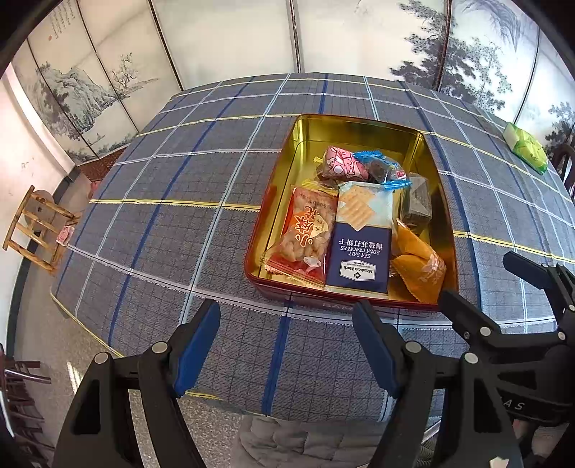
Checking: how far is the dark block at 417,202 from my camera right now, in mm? 190
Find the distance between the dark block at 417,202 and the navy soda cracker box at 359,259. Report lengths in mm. 89
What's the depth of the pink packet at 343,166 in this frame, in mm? 211
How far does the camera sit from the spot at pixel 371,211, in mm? 193
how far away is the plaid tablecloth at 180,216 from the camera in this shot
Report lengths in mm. 264
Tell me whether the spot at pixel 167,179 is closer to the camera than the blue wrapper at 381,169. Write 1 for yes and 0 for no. 0
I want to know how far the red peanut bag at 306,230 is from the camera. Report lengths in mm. 187
